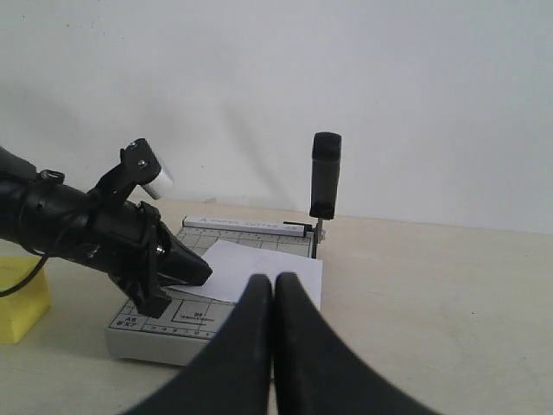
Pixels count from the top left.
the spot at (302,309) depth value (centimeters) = 9.4
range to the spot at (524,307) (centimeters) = 49.4
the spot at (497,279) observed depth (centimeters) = 54.5
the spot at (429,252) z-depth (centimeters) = 60.1
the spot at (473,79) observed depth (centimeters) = 59.5
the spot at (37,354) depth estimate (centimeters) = 40.9
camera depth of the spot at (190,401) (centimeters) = 6.2
